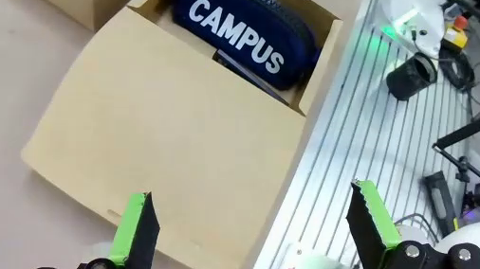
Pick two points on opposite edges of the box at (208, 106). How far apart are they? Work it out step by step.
Real span ~ 26.0 cm
Edge pixels: (91, 41), (294, 155)
Span in the image = sqrt((294 - 91)**2 + (155 - 41)**2) = 233 px
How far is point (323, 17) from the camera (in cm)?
54.1
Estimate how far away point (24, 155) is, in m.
0.29
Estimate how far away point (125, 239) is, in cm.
10.6
